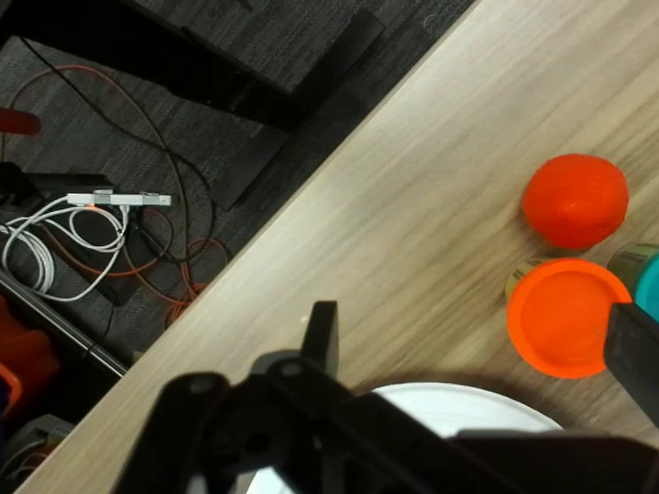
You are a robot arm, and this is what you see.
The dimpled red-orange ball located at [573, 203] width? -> About 42 mm.
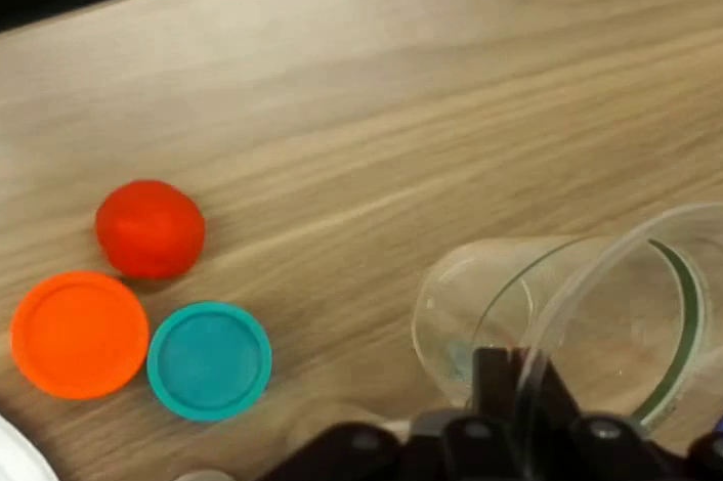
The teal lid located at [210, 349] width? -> About 50 mm.
